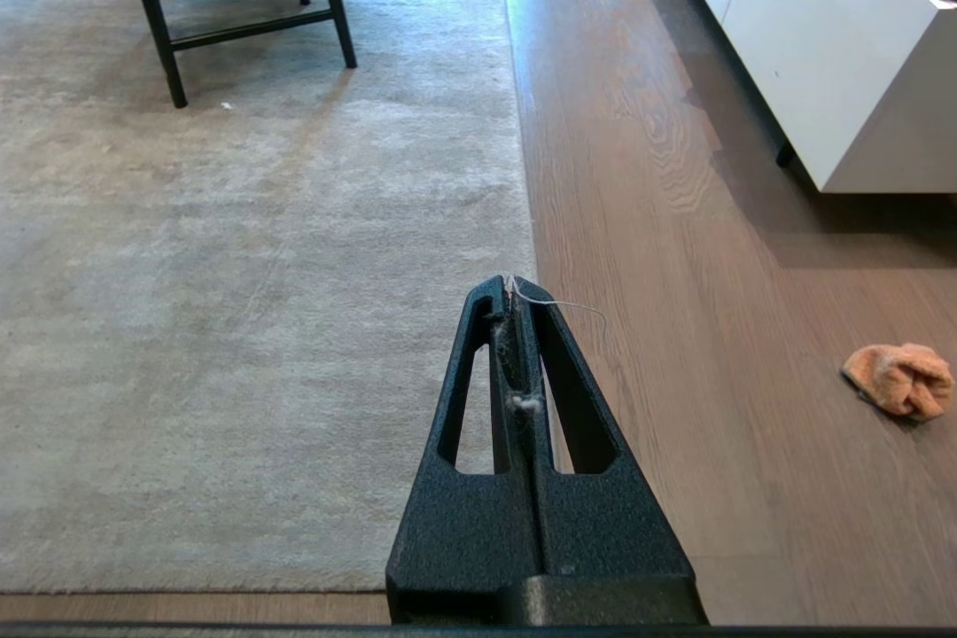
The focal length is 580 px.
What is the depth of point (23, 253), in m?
0.988
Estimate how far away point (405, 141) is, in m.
1.190
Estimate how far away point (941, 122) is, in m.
0.846
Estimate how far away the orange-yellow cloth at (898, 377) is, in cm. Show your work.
Physical size ≈ 10.0 cm
Edge pixels: (889, 412), (908, 343)
Size in the image = sqrt((908 - 889)^2 + (412 - 343)^2) = 72 px
Distance from the camera = focal length * physical size / size in the image = 580 * 10.0 / 72 = 80.6 cm
